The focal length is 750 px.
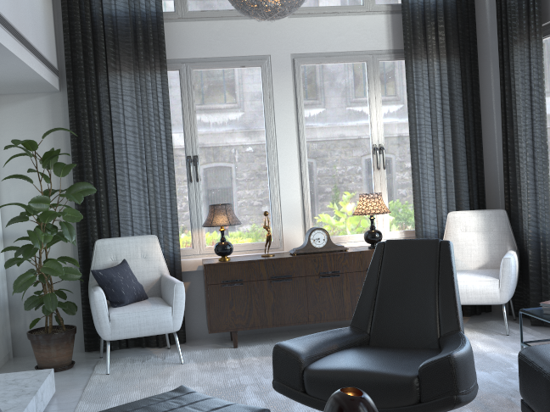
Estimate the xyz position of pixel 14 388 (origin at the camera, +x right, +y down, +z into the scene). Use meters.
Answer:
(-1.36, 0.96, 3.94)

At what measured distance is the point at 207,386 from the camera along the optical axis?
4.26 metres

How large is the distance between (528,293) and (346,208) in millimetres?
1478

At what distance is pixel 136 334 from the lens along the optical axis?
15.7 feet

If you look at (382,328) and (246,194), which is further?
(246,194)

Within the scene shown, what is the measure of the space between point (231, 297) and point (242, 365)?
0.62 m

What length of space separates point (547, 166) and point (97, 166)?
311 centimetres

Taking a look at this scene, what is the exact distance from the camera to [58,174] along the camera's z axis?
4758mm

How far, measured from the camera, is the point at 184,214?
5.62 meters

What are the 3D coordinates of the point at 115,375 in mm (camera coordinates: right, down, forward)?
(-986, 1056, 4673)

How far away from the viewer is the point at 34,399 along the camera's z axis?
3.76m

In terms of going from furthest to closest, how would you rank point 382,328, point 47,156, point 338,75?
point 338,75 > point 47,156 > point 382,328

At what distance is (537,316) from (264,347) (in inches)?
83.8

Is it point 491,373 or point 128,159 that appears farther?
point 128,159

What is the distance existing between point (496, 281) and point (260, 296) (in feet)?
5.23

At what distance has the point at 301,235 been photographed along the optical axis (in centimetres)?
572

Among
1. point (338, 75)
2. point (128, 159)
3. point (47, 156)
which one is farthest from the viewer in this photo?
point (338, 75)

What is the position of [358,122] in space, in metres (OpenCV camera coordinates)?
(0.64, -0.64, 5.77)

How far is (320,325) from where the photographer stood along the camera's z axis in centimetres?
575

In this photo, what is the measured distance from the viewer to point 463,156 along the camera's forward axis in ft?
18.8

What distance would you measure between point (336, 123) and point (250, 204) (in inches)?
35.6

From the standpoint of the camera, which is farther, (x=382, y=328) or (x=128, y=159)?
(x=128, y=159)

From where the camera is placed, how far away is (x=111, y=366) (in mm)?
4929
